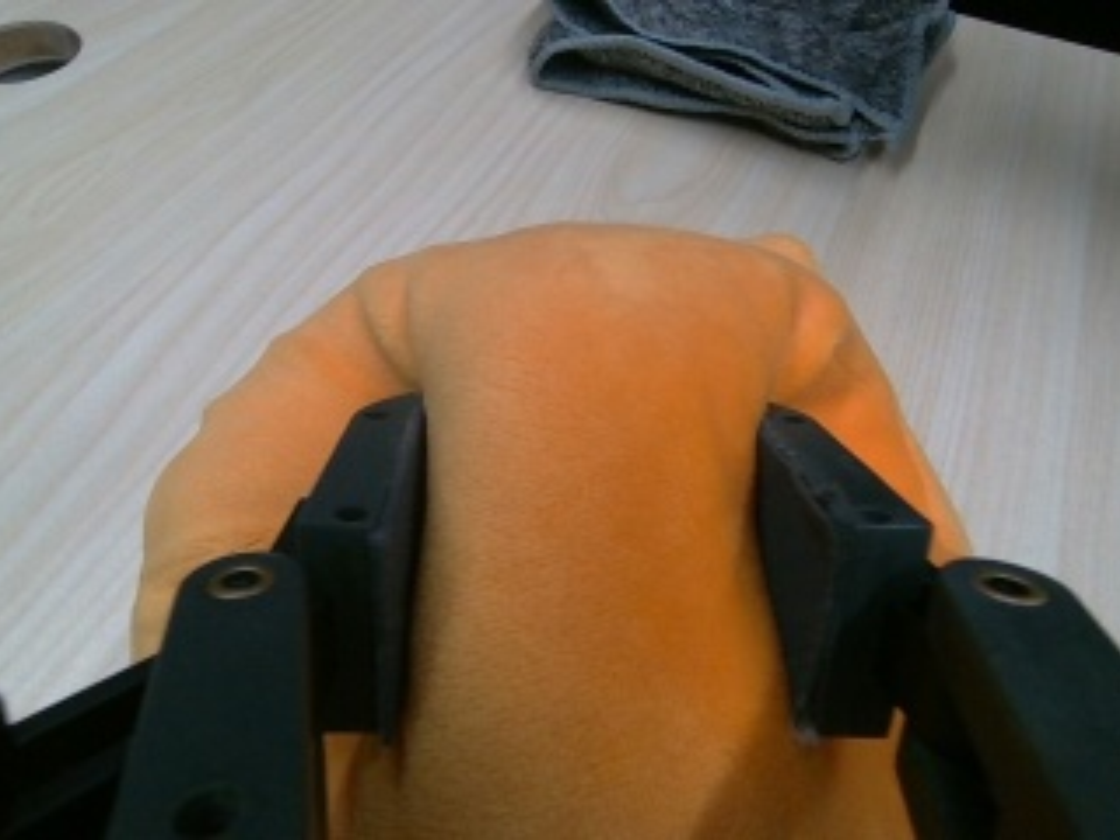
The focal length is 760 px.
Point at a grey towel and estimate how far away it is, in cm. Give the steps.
Location: (747, 61)
Edge pixels: (533, 80), (922, 80)
Size in pixels = 922 − 533 = 389 px
True size ≈ 15.1 cm
Distance = focal length × true size / size in pixels = 760 × 15.1 / 389 = 29.5 cm
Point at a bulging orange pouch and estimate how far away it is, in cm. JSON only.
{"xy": [593, 383], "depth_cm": 9.2}
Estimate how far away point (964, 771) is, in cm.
6.3
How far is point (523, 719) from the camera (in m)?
0.079
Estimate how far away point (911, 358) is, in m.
0.232
